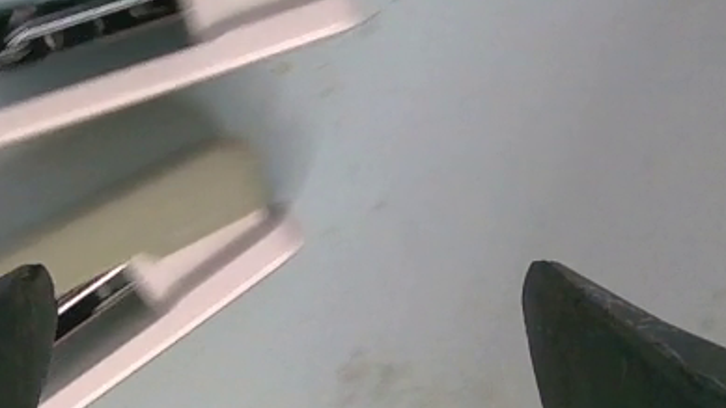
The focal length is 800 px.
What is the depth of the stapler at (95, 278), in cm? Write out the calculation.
Real span ≈ 4.4 cm
Opposite edges: (60, 219), (145, 362)
Span in the image = √((145 − 60)² + (362 − 219)²) = 166 px
Depth = focal length × real span / span in the image = 800 × 4.4 / 166 = 21.2 cm
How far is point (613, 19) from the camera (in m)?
0.256
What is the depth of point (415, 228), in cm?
25.3
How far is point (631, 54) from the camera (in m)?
0.260
